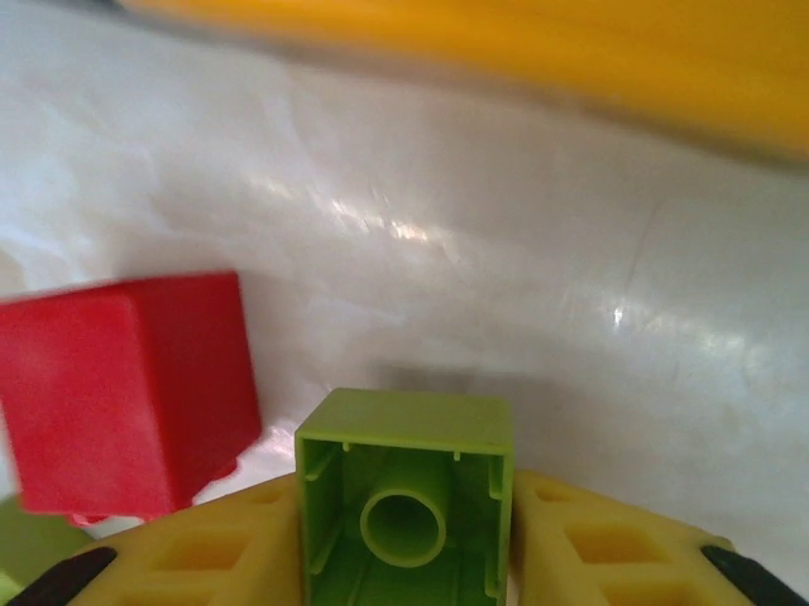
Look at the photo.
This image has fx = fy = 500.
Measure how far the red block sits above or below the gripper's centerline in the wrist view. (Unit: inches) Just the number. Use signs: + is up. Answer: +1.1
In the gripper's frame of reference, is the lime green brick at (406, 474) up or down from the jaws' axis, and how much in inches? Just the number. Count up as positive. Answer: +0.6
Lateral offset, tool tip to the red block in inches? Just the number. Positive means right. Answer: -1.7
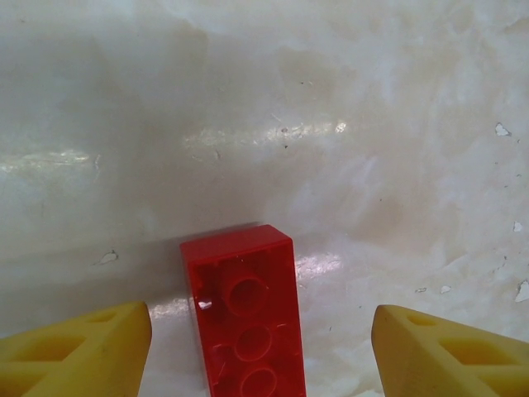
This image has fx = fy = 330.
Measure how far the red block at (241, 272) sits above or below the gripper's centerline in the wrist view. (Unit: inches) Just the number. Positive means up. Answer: +0.4
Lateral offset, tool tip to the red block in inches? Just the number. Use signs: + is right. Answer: -0.2
